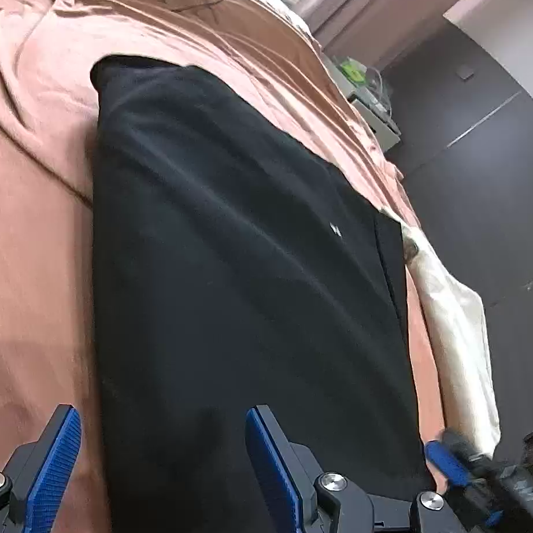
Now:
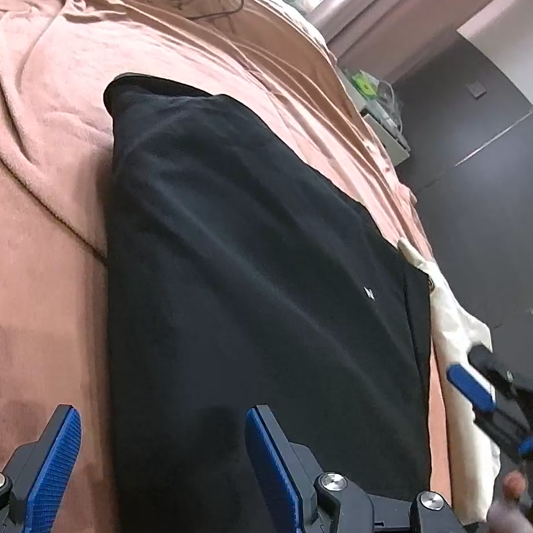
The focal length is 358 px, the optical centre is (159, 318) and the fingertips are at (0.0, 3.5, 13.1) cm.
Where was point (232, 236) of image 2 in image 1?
[200, 175]
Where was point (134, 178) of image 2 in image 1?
[115, 132]
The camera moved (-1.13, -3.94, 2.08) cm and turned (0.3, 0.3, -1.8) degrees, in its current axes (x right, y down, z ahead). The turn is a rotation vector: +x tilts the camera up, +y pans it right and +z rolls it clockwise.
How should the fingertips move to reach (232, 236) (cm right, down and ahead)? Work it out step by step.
Same point in image 1: (200, 175)
Lens distortion: too large to triangulate
Depth ≈ 16.7 cm
Right of the camera ≈ 3.5 cm
Down from the camera ≈ -4.0 cm
Offset = (right, down, depth) - fingertips = (3.5, -4.0, 16.7) - (0.0, 3.5, 13.1) = (3.5, -7.5, 3.6) cm
If I closed now, would that point be between the fingertips? no
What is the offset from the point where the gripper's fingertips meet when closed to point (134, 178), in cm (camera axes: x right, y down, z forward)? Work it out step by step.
Same point in image 1: (115, 132)
Lens distortion: too large to triangulate
Depth ≈ 16.7 cm
Right of the camera ≈ -1.2 cm
Down from the camera ≈ -6.9 cm
Offset = (right, down, depth) - fingertips = (-1.2, -6.9, 16.7) - (0.0, 3.5, 13.1) = (-1.2, -10.4, 3.6) cm
If I closed now, would that point be between the fingertips? no
